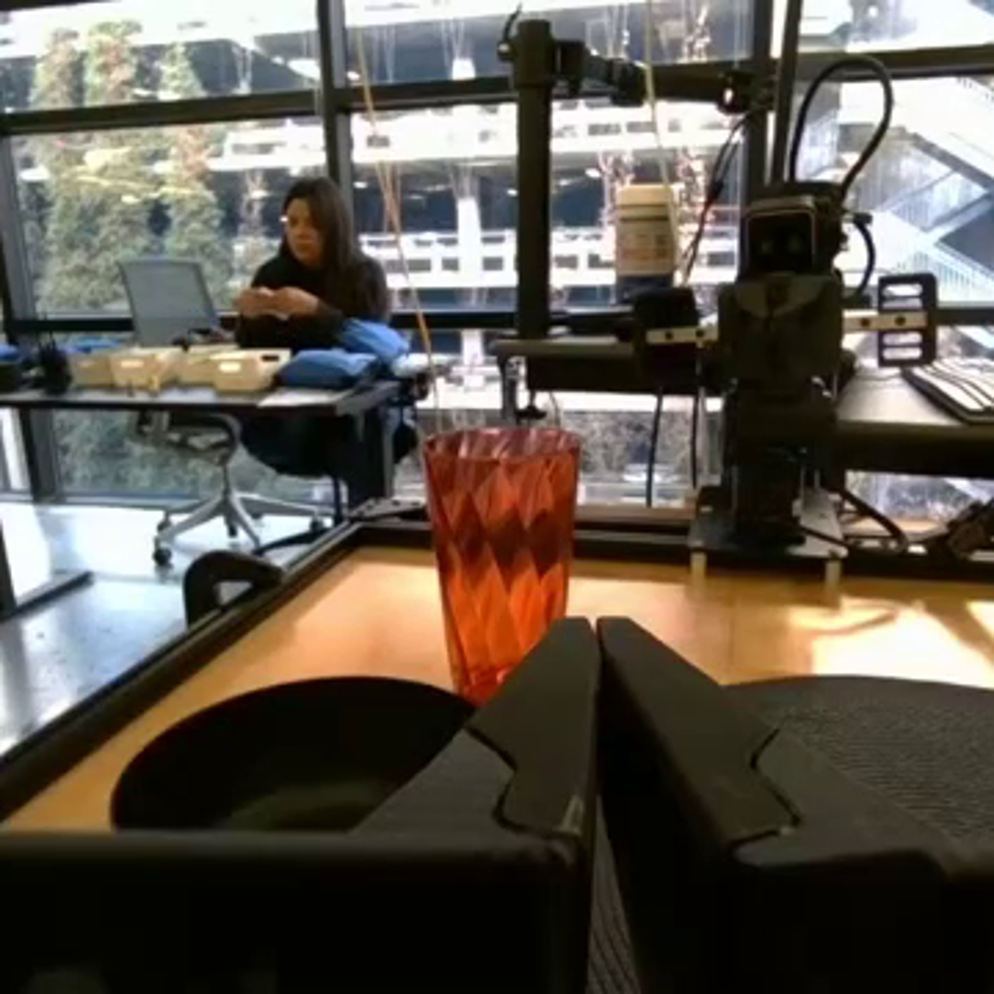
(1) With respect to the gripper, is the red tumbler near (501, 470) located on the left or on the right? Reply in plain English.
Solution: To line up with the red tumbler near (501, 470), the gripper must shift left.
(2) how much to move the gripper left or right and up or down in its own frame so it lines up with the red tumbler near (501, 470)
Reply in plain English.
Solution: The in-plane displacement from the gripper axis to the red tumbler near (501, 470) amounts to 14 mm left and 91 mm down.
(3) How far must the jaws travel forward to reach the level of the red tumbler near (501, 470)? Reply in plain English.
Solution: Depth-wise, along the approach, the red tumbler near (501, 470) lies in front of the fingers by 361 mm.
